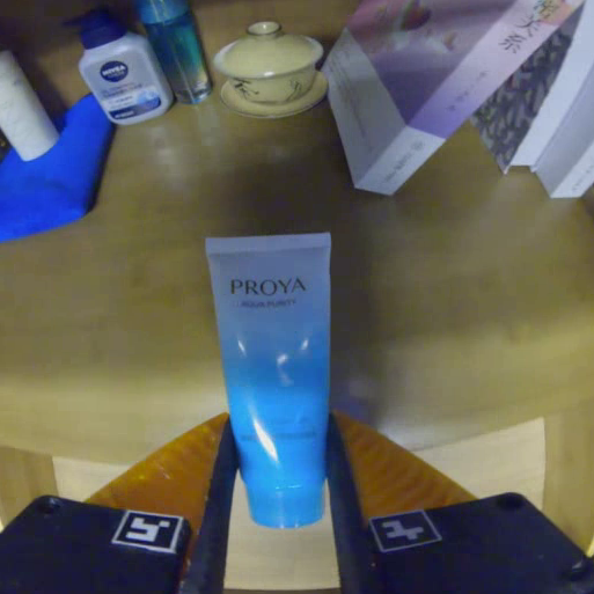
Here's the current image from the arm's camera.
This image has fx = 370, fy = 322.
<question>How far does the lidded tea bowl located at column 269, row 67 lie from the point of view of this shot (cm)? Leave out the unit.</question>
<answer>22.9</answer>
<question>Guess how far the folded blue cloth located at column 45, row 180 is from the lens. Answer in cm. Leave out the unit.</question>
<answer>25.3</answer>
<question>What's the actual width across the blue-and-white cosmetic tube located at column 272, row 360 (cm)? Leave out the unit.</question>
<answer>3.3</answer>
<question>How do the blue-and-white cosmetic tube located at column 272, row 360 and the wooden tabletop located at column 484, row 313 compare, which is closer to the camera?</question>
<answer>blue-and-white cosmetic tube</answer>
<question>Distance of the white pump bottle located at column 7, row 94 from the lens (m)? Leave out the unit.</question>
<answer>0.215</answer>
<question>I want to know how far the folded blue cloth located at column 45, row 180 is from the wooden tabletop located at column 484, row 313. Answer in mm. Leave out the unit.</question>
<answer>343</answer>
